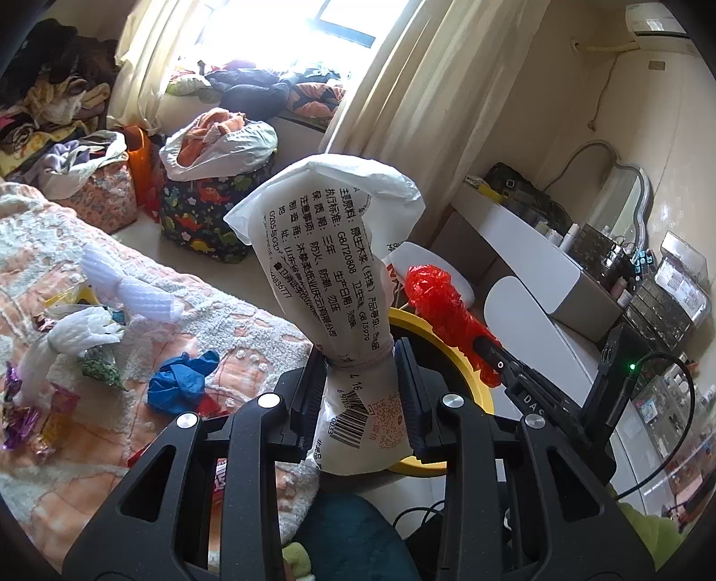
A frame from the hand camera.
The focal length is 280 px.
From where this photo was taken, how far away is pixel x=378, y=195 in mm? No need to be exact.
86 millimeters

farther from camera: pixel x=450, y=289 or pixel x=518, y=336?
pixel x=518, y=336

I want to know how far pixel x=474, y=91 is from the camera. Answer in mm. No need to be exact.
949 millimeters

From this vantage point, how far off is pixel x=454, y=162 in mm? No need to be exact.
1156 millimeters

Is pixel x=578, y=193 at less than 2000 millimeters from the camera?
yes

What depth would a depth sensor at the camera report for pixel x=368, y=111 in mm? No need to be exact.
1024 millimeters

